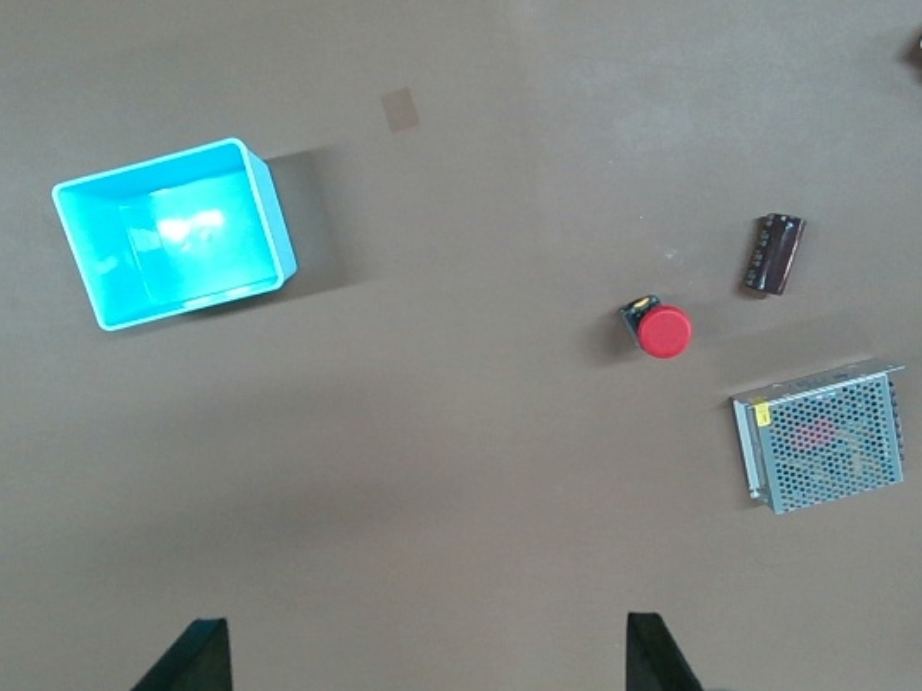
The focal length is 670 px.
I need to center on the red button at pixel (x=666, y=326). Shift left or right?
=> right
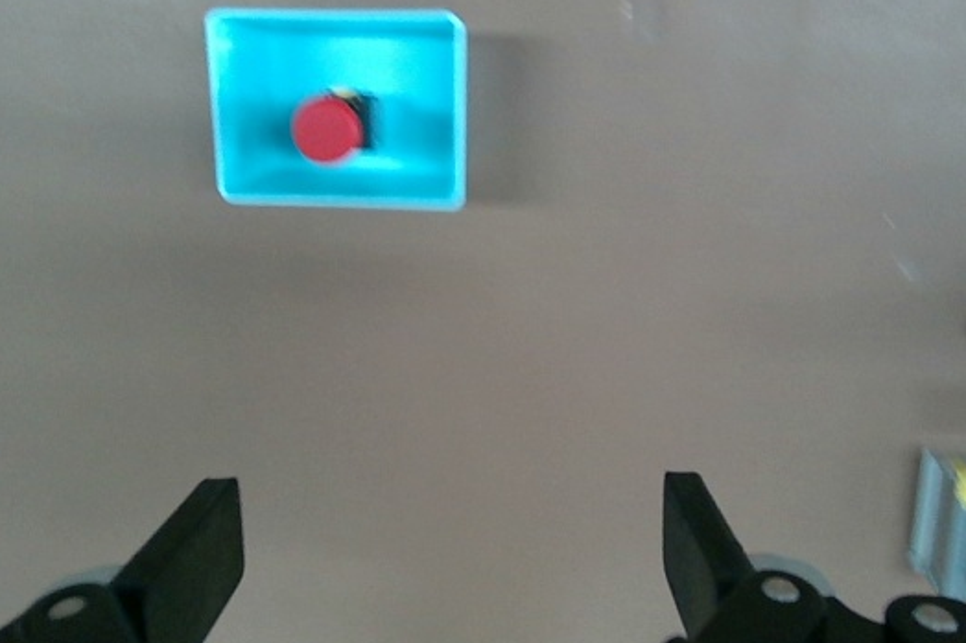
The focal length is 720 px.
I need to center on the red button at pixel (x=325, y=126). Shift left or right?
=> left
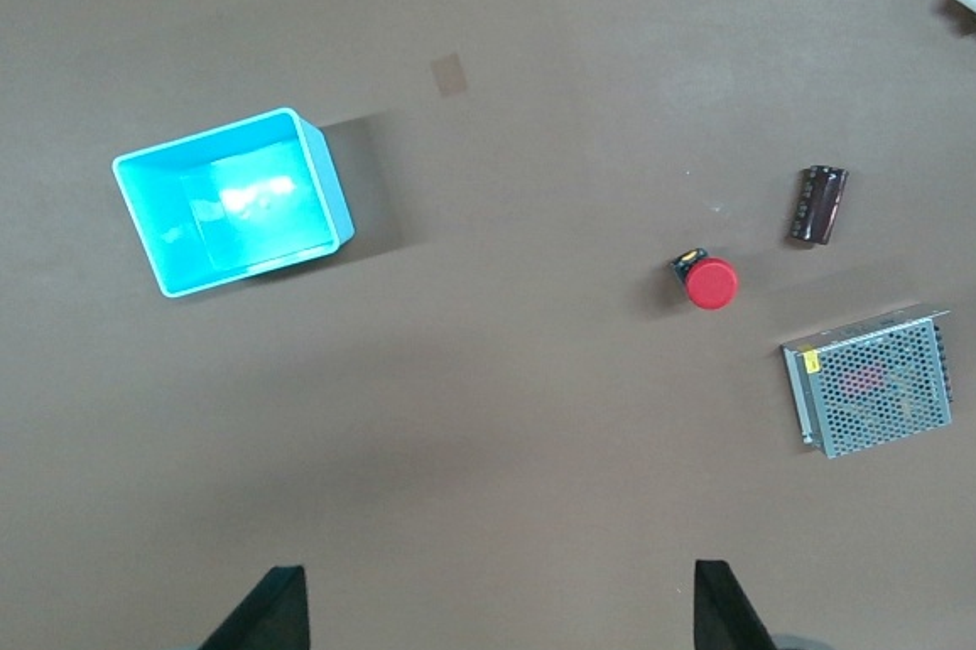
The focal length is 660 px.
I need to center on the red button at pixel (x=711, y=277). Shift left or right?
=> right
